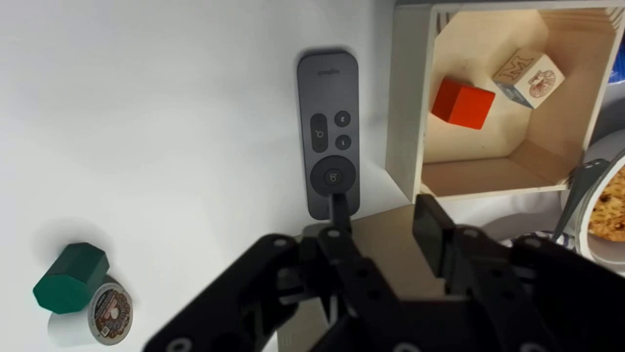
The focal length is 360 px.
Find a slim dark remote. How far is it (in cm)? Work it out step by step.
Location: (328, 98)
Edges: (302, 136), (358, 135)
Span in the image = sqrt((358 - 302)^2 + (136 - 135)^2) = 56 px
Real span ≈ 4.5 cm
Depth = focal length * real span / span in the image = 360 * 4.5 / 56 = 28.9 cm
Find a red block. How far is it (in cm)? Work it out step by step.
Location: (464, 103)
Edges: (436, 96), (487, 113)
Span in the image = sqrt((487 - 436)^2 + (113 - 96)^2) = 54 px
Real span ≈ 3.9 cm
Depth = focal length * real span / span in the image = 360 * 3.9 / 54 = 26.0 cm
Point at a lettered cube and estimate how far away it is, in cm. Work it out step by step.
Location: (530, 77)
Edges: (508, 59), (548, 96)
Span in the image = sqrt((548 - 508)^2 + (96 - 59)^2) = 54 px
Real span ≈ 4.0 cm
Depth = focal length * real span / span in the image = 360 * 4.0 / 54 = 26.7 cm
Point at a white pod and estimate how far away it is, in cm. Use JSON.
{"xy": [111, 313], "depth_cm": 30.0}
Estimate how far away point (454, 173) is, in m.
0.29
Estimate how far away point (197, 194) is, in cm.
29.5
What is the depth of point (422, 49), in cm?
22.0
